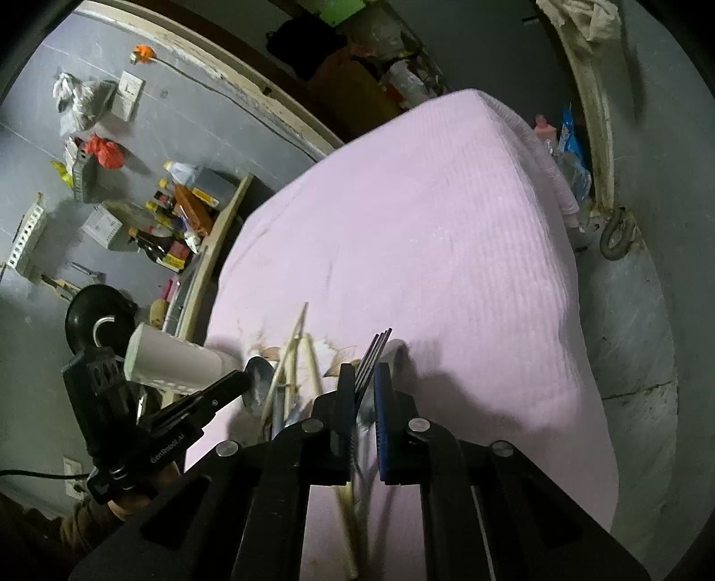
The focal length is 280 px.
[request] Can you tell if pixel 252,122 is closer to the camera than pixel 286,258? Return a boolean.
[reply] false
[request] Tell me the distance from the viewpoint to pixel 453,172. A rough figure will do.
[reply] Approximately 19 centimetres.
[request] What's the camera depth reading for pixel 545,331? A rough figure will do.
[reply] It's roughly 11 centimetres from the lens.
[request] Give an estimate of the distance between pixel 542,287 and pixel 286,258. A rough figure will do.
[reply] approx 26 centimetres
